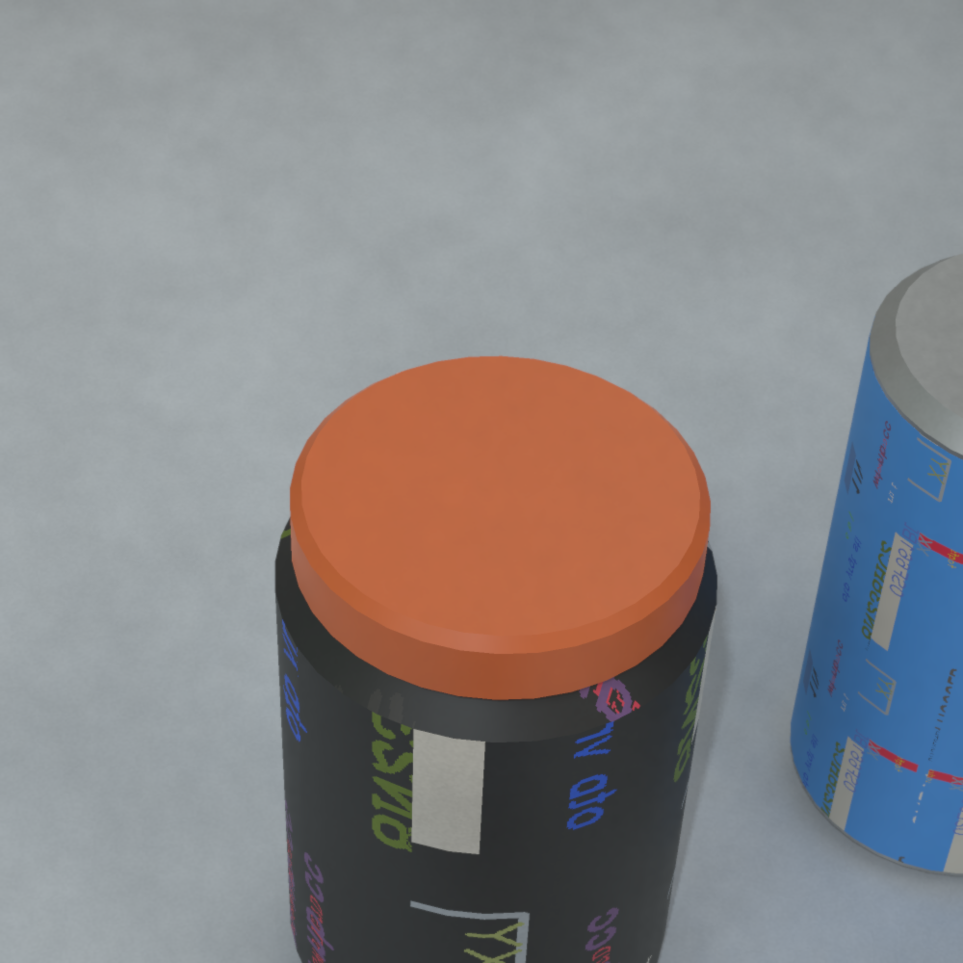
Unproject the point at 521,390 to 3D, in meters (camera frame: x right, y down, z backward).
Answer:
(0.007, -0.016, -0.388)

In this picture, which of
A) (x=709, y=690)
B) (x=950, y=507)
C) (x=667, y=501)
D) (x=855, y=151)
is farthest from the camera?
(x=855, y=151)

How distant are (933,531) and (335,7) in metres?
0.36

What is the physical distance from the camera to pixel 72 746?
48.6 centimetres

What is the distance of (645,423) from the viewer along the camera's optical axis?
38.3 cm

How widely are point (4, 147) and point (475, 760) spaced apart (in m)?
0.34

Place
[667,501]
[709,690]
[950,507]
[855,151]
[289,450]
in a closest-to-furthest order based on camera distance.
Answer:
1. [667,501]
2. [950,507]
3. [709,690]
4. [289,450]
5. [855,151]

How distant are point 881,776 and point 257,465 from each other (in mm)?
181

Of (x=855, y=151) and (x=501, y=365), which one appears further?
(x=855, y=151)

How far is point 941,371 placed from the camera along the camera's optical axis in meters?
0.40

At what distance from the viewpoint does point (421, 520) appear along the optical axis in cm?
36.4

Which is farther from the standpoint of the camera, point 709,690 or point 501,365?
point 709,690

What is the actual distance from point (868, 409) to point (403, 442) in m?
0.09

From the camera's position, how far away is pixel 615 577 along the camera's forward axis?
35.7 centimetres

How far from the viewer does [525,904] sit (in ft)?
1.28

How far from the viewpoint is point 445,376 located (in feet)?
1.28

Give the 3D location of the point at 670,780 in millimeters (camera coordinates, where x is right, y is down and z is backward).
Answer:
(33, 53, -391)

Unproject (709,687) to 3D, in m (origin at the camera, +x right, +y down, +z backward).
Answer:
(0.052, 0.047, -0.504)

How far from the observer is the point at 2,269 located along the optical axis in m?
0.60

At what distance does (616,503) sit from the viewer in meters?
0.37

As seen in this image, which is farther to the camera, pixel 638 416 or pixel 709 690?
pixel 709 690

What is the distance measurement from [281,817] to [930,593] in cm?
14.9

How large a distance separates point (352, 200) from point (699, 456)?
0.14 metres
